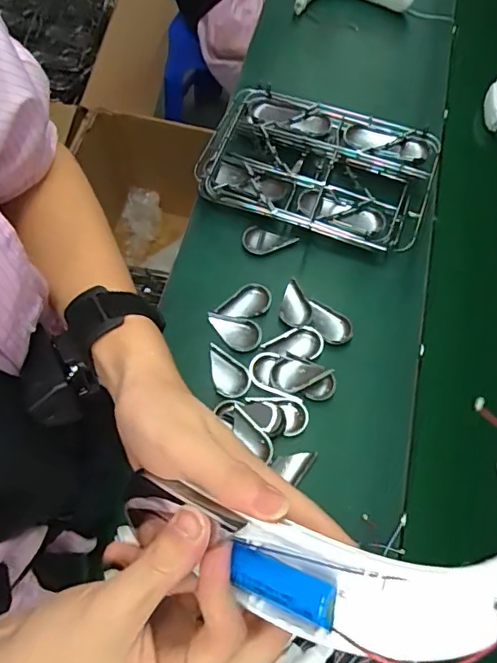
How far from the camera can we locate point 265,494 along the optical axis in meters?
0.241

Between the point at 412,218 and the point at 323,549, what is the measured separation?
2.199 feet

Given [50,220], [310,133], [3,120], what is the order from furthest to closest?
[310,133] > [50,220] > [3,120]

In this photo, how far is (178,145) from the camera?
1461 millimetres

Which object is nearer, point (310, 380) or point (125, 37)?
point (310, 380)

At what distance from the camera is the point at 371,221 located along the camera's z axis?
2.676ft

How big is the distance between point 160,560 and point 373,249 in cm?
66.0

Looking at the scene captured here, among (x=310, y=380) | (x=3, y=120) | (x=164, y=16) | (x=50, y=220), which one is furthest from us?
(x=164, y=16)

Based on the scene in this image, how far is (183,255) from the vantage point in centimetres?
82.4

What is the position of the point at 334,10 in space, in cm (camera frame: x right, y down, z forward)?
(17.7, -66.0, 106.9)

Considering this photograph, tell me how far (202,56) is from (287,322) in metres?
0.979

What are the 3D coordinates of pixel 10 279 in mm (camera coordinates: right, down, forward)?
(-123, -27, 267)

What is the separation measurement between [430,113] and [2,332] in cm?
99.6

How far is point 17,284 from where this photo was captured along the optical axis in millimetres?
275

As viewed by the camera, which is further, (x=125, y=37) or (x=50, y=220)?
(x=125, y=37)

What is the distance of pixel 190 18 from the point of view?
1325mm

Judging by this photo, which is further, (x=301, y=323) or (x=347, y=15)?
(x=347, y=15)

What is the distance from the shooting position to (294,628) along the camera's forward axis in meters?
0.241

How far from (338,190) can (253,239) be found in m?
0.154

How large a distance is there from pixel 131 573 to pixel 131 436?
66 mm

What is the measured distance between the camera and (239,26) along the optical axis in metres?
1.284

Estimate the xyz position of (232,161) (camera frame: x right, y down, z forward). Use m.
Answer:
(-0.025, -0.271, 0.830)

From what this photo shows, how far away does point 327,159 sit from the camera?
0.861 metres
